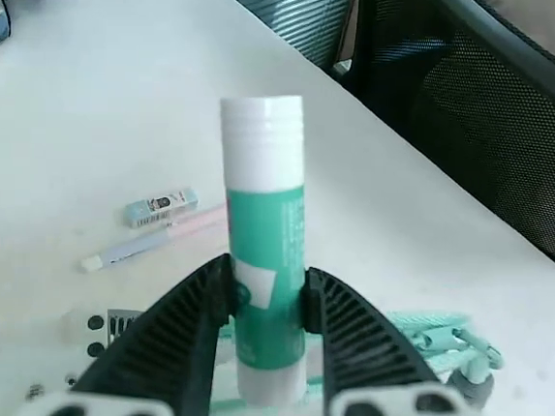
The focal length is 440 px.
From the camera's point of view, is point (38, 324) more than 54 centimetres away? no
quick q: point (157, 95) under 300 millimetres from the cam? no
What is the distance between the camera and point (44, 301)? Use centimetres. 32.1 centimetres
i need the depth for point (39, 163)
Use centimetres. 38.0 centimetres
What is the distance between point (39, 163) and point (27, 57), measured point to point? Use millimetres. 132 millimetres
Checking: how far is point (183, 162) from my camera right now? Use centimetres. 42.1 centimetres
